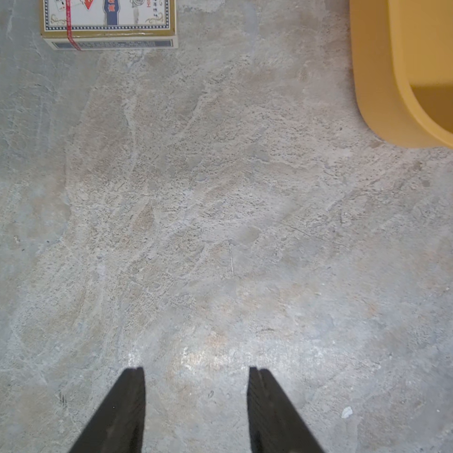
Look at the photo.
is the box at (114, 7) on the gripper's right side no
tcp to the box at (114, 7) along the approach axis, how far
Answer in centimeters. That'd be 16.8 cm.
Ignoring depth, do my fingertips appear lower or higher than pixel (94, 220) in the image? In the image, the fingertips appear lower than pixel (94, 220).
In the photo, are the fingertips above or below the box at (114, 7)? The fingertips appear below the box at (114, 7) in the photo.
